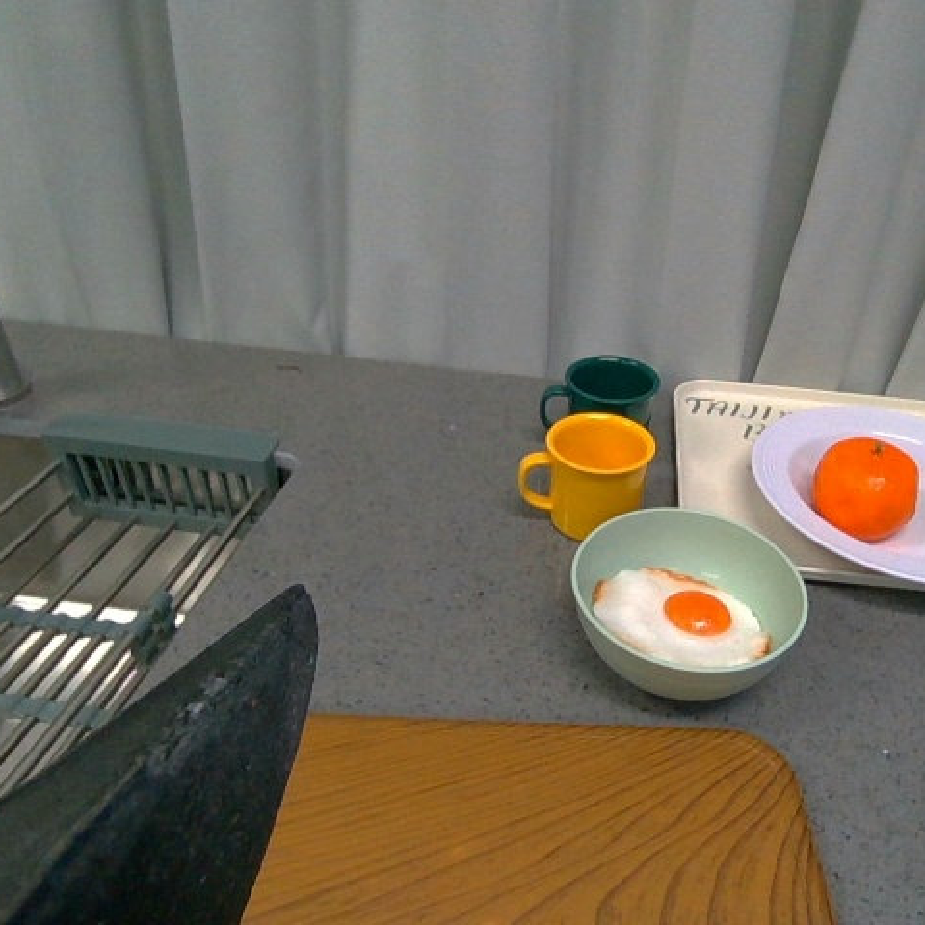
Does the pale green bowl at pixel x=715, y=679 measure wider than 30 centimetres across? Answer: no
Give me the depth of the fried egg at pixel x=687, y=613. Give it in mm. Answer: 455 millimetres
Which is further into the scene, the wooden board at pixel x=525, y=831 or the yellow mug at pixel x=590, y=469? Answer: the yellow mug
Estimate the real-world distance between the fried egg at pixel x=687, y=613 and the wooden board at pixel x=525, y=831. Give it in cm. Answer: 16.2 centimetres
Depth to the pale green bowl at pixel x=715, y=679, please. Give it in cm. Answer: 39.1 centimetres
